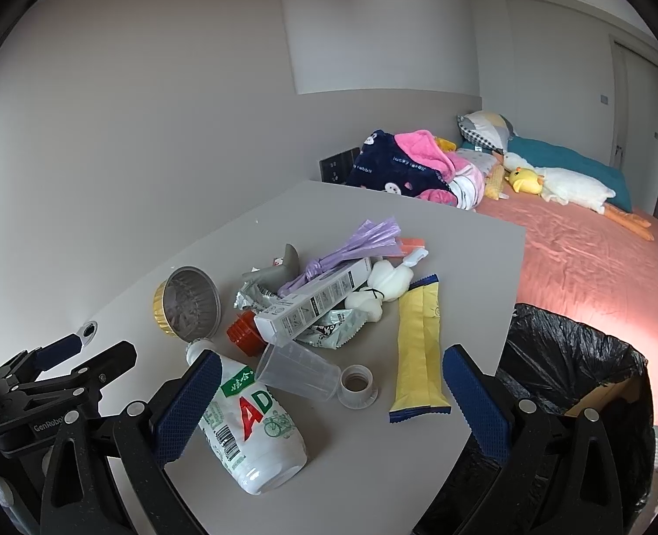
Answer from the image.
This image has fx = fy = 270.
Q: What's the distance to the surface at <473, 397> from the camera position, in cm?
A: 7.2 centimetres
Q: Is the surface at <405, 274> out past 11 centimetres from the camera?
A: Yes
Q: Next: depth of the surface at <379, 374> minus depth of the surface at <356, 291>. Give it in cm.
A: -7.2 centimetres
